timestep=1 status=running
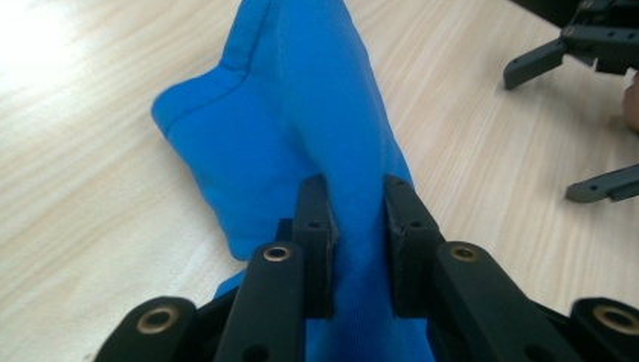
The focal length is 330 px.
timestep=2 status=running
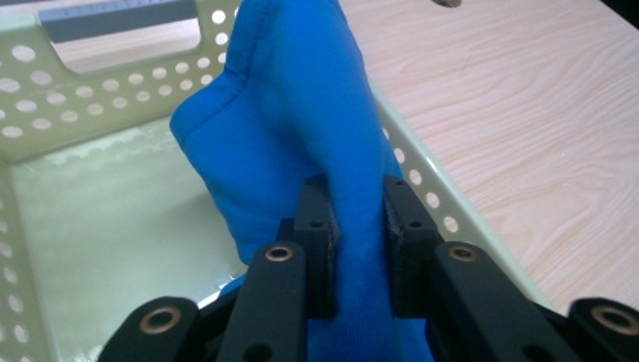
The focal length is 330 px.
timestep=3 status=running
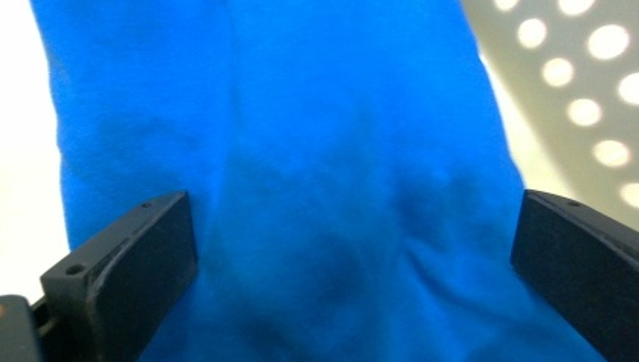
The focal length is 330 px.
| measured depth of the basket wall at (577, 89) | 4.0 inches |
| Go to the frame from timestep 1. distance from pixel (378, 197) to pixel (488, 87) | 8.3 inches |
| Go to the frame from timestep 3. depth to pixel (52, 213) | 3.7 inches |
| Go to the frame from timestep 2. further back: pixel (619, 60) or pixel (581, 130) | Pixel (619, 60) |
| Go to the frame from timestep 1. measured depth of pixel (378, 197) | 3.6 inches |
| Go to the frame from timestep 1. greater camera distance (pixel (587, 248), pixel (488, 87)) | Pixel (488, 87) |
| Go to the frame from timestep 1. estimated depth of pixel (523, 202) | 8.0 inches |
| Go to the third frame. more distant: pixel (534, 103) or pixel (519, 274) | Pixel (534, 103) |
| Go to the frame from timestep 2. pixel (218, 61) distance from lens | 9.3 inches |
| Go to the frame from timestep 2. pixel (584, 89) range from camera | 14.2 inches |
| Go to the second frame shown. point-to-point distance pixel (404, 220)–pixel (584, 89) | 16.1 inches |
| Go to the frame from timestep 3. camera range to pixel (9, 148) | 3.8 inches |
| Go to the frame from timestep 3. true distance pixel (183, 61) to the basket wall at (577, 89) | 4.6 inches |
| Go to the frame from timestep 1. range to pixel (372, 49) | 9.6 inches |
